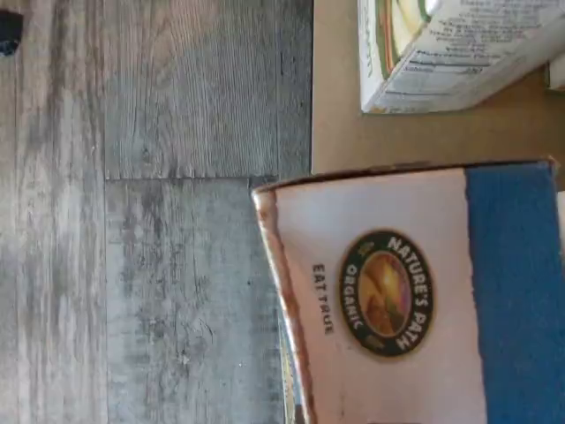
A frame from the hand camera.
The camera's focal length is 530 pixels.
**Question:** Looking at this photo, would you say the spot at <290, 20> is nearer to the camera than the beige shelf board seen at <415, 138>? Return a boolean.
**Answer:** False

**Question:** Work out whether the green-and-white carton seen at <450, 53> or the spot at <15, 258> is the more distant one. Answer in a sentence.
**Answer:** Of the green-and-white carton seen at <450, 53> and the spot at <15, 258>, the more distant from the viewpoint is the spot at <15, 258>.

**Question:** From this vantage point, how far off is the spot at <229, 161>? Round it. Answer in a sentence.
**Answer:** The spot at <229, 161> appears at a camera distance of 0.41 m.

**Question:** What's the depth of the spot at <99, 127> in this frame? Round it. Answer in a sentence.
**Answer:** The estimated depth of the spot at <99, 127> from the camera is 0.41 m.

